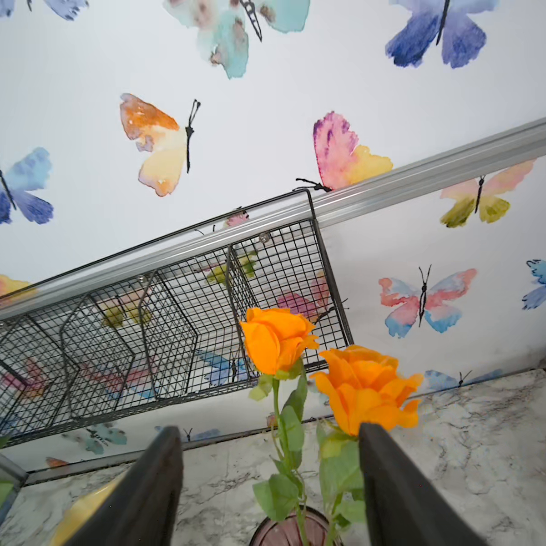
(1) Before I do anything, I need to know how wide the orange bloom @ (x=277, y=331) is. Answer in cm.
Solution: About 5.7 cm.
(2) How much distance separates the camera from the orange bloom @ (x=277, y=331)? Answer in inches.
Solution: About 10.3 in.
